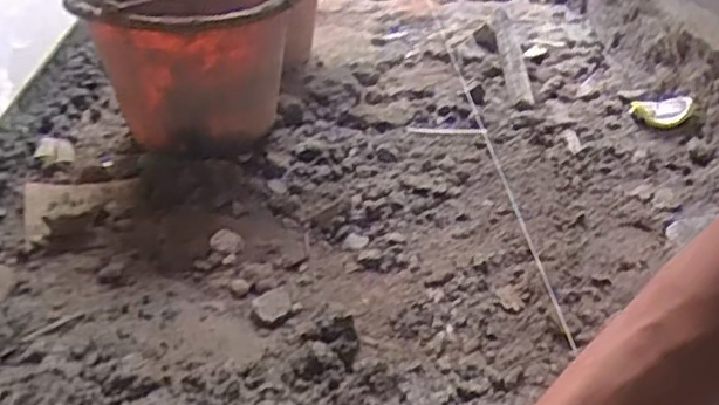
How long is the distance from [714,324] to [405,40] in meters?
1.192

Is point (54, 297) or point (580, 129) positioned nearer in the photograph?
point (54, 297)

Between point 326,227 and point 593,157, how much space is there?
0.409 m

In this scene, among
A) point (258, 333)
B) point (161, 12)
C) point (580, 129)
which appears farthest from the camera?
point (580, 129)

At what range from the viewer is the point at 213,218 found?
2.758ft

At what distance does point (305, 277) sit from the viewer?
0.780 meters

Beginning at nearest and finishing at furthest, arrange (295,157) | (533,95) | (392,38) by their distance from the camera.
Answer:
(295,157) < (533,95) < (392,38)

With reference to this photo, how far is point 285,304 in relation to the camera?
0.733 meters

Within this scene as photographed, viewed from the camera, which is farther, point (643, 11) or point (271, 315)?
point (643, 11)

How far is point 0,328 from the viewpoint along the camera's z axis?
681 millimetres

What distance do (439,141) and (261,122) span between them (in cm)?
25.7

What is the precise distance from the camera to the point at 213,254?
0.790m

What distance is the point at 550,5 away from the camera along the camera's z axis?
5.622 feet

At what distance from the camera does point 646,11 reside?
4.170ft

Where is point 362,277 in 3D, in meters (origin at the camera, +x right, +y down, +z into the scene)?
(0.003, 0.080, 0.787)

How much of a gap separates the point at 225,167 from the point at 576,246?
1.608ft

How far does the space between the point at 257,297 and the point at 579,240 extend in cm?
36.9

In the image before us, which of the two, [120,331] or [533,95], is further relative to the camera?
[533,95]

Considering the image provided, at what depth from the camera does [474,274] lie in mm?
775

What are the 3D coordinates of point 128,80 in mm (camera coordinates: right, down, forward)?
(-304, -161, 982)

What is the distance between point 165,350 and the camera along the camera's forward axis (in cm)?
66.6

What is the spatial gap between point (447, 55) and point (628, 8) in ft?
1.112

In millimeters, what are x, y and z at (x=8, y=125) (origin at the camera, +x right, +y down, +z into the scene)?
(-458, -100, 975)
